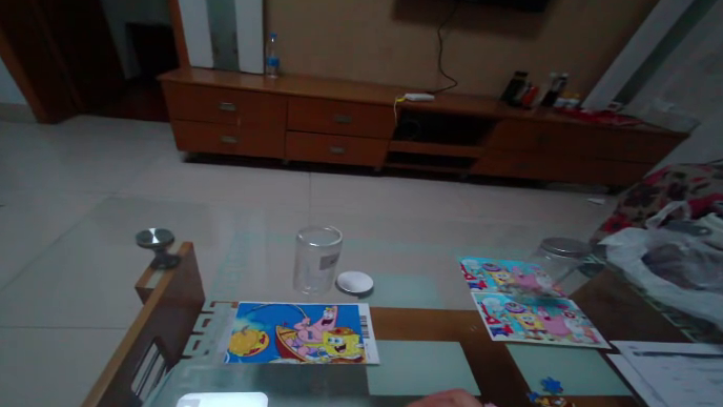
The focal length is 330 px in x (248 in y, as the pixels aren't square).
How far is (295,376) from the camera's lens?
38.0cm

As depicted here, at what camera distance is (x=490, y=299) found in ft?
1.496

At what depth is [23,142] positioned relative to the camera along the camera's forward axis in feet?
5.192

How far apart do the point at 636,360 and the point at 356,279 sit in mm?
371

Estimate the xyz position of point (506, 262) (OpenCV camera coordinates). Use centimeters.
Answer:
(24.3, 13.3, 55.5)

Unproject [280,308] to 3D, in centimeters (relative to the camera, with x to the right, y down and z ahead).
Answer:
(-10.0, 17.1, 37.7)

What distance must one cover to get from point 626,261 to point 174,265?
765 mm

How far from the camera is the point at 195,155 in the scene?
63.83 inches

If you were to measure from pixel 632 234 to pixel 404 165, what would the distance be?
1.179 m

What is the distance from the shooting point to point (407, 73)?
5.717 feet

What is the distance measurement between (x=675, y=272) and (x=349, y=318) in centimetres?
54.3

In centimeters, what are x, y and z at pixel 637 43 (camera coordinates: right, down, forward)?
(126.4, -94.8, 181.6)

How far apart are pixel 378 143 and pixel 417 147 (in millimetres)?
195

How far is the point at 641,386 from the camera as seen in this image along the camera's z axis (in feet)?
1.145

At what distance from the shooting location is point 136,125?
197.4 centimetres

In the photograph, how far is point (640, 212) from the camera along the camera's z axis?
1.045 metres

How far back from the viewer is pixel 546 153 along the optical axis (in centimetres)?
177.5
